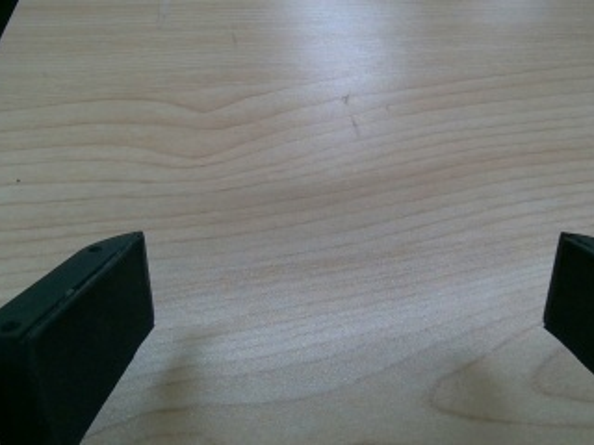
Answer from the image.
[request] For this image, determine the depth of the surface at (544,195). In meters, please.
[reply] 0.138 meters, roughly.
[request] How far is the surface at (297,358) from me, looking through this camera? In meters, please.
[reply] Depth: 0.107 meters.
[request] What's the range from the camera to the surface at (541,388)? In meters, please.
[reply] Roughly 0.102 meters from the viewpoint.
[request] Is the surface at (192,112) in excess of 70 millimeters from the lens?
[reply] Yes
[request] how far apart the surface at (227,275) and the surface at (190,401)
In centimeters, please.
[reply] Straight line: 3.6 centimeters.
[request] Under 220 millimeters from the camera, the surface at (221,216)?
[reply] Yes
